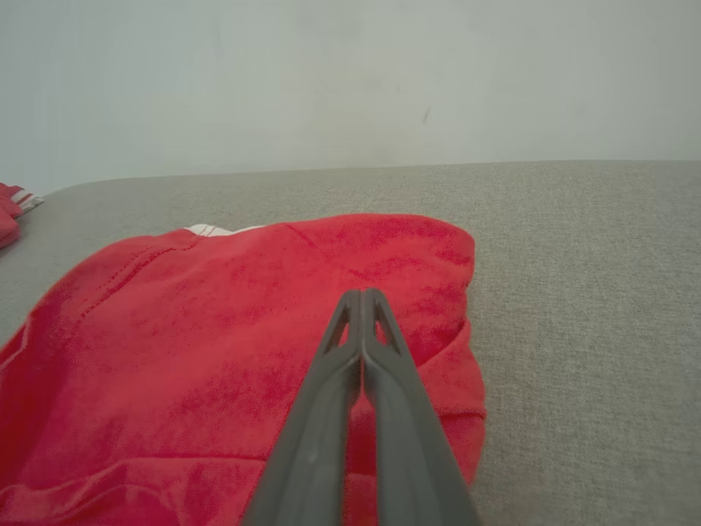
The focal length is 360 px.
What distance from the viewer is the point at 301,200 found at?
0.314m

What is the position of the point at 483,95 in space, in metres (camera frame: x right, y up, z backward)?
(0.161, 0.202, -0.436)

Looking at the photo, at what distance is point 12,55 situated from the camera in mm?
641

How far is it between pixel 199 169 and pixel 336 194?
43.7cm

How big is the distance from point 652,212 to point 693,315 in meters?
0.089

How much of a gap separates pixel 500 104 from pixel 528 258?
0.316 meters

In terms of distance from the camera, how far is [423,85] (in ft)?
1.491

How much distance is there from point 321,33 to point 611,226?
41.0 cm

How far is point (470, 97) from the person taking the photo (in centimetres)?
44.2

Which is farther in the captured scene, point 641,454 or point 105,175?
point 105,175

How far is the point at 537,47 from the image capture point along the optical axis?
1.279ft

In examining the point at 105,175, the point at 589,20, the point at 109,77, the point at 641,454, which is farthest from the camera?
the point at 105,175

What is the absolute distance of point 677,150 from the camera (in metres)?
0.392

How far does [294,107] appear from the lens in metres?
0.528

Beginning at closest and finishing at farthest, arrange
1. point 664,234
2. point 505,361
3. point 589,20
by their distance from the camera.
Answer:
point 505,361 < point 664,234 < point 589,20

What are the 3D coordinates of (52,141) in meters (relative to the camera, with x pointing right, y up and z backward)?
(-0.580, 0.236, -0.735)

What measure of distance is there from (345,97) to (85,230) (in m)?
0.340

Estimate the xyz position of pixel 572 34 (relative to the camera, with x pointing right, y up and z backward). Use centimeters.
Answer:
(23.4, 24.1, -37.2)

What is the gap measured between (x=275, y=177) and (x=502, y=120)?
28.7cm

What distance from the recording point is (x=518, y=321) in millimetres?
164

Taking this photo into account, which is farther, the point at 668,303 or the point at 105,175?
the point at 105,175

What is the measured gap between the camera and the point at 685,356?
0.436ft
